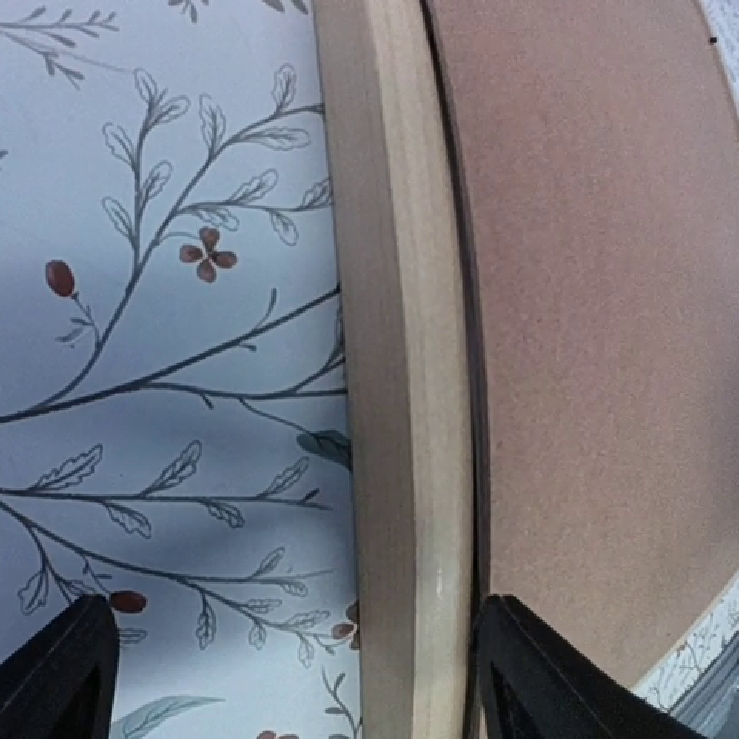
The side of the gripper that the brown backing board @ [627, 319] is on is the right.
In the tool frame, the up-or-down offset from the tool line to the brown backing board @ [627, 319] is three centimetres up.
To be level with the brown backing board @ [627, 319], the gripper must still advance eight centimetres.
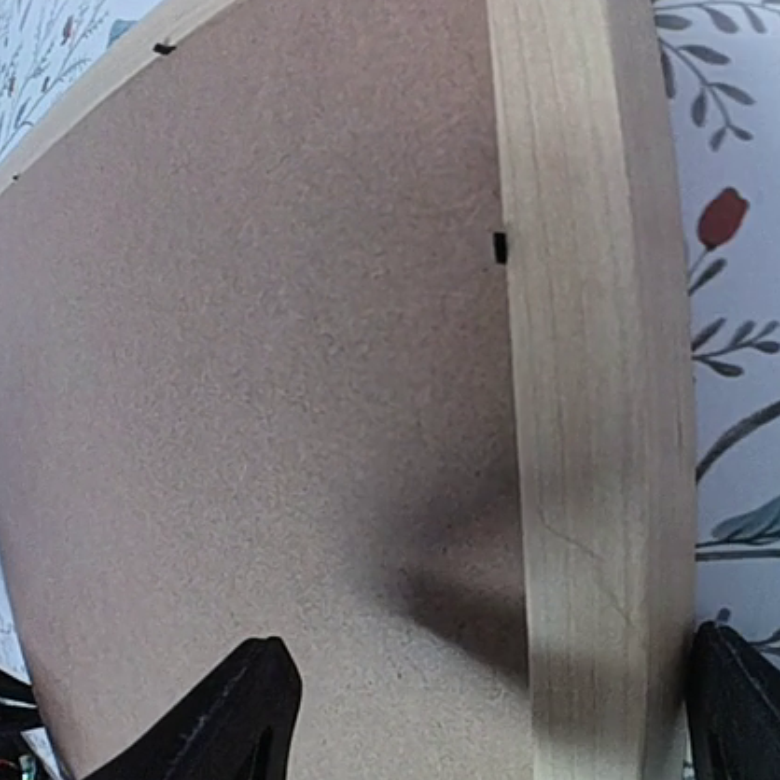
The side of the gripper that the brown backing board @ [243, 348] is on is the left.
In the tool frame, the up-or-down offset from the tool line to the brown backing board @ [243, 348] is three centimetres up.
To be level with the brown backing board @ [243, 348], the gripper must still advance six centimetres.
